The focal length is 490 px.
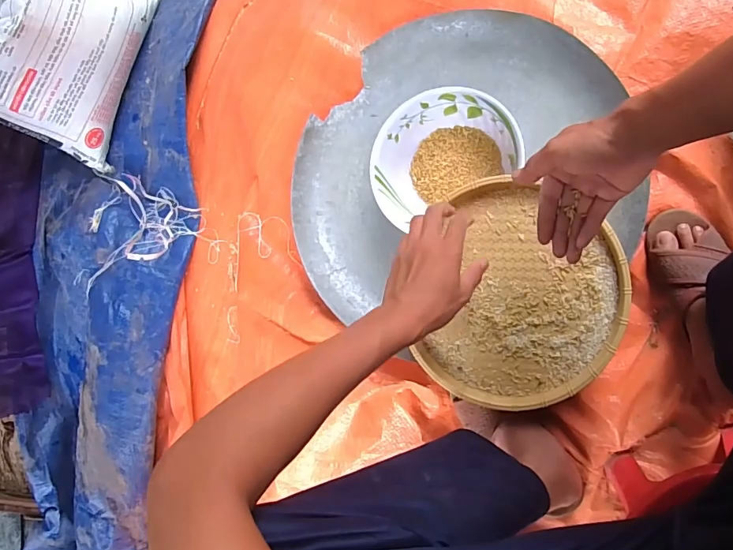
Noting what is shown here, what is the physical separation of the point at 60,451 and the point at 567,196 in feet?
3.83

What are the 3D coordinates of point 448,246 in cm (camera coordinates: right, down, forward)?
(8.1, -2.8, 47.8)

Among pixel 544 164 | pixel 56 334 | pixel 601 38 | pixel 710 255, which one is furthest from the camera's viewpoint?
pixel 56 334

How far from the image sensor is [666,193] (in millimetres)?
523

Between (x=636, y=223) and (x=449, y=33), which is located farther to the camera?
(x=449, y=33)

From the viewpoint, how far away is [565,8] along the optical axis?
579 mm

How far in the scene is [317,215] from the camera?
2.352ft

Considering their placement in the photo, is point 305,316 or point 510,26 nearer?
point 510,26

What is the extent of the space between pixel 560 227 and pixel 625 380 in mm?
271

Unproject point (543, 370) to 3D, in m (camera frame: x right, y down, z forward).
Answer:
(0.207, 0.113, 0.539)

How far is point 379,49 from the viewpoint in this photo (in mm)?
665

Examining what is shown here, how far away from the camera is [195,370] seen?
2.911ft

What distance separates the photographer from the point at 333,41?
720 millimetres

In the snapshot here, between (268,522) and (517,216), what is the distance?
417 millimetres

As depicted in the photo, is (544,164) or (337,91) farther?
(337,91)

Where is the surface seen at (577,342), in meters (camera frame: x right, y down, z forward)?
(0.244, 0.079, 0.523)

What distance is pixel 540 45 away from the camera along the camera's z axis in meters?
0.57

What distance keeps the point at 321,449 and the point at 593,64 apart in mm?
670

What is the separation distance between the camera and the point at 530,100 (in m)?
0.61

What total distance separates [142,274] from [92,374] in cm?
22.1

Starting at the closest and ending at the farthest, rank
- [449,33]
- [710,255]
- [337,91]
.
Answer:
[710,255]
[449,33]
[337,91]

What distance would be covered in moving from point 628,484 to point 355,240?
0.50 metres

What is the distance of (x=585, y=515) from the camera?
567 mm
